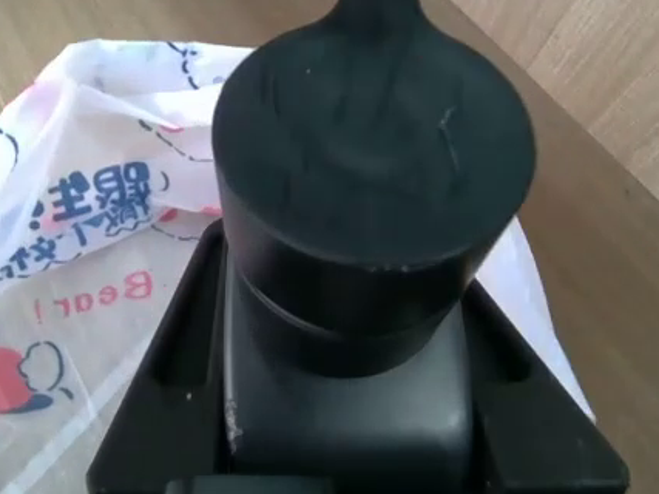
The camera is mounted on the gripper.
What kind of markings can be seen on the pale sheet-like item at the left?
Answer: It has blue and red printed lettering along with cartoon-style drawings.
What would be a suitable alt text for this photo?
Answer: A close view of a black cylindrical object above a black device, with a whitish printed wrapper on a brown surface beneath.
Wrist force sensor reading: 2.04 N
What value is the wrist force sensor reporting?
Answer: The wrist force sensor is reporting 2.04 N.
Now determine: the surface at x=564, y=456 or the spot near x=375, y=152, which is farther from the camera?
Answer: The surface at x=564, y=456.
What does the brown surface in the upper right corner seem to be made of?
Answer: It seems to be made of wood or a wood-look material.
